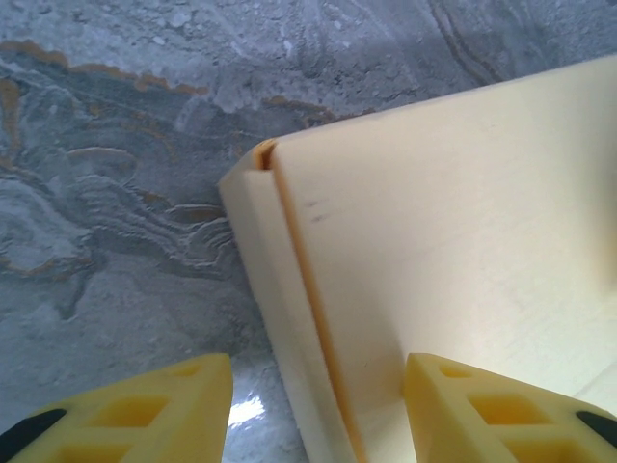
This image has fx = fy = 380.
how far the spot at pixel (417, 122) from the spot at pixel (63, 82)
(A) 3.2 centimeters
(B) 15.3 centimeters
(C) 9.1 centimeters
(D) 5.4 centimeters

C

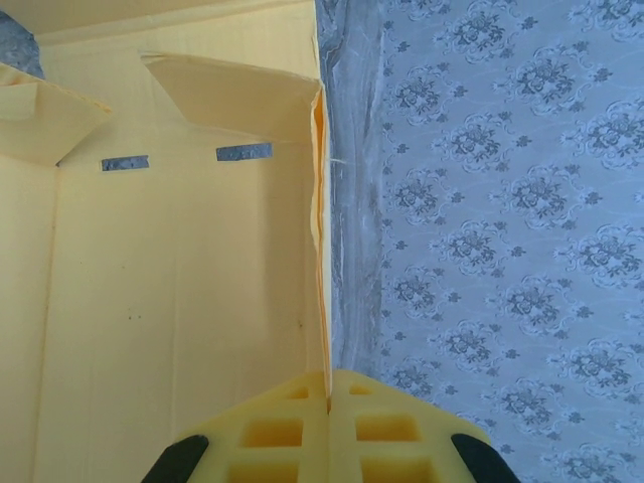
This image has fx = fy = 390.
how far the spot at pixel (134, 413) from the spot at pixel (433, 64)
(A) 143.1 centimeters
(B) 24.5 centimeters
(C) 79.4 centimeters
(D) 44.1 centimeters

D

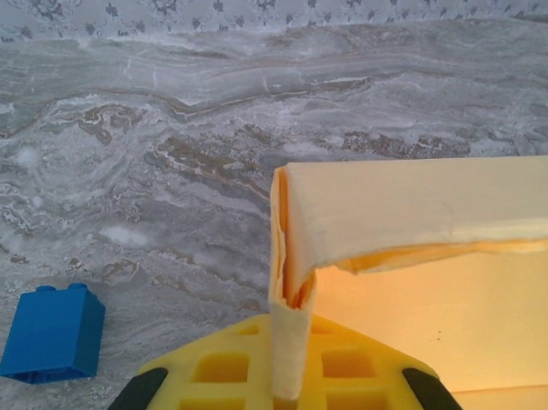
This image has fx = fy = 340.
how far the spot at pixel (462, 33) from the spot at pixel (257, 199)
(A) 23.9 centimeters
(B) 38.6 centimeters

B

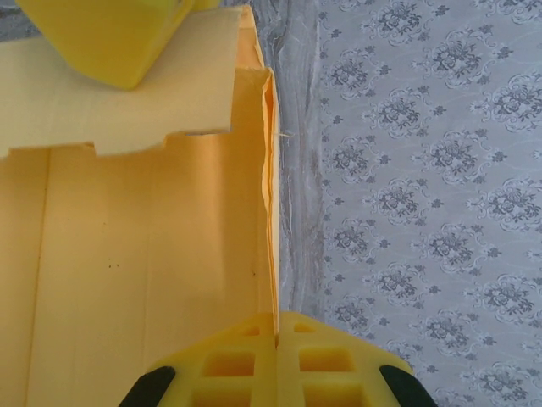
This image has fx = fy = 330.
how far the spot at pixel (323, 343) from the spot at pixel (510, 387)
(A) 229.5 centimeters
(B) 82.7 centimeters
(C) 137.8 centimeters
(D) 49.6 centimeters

D

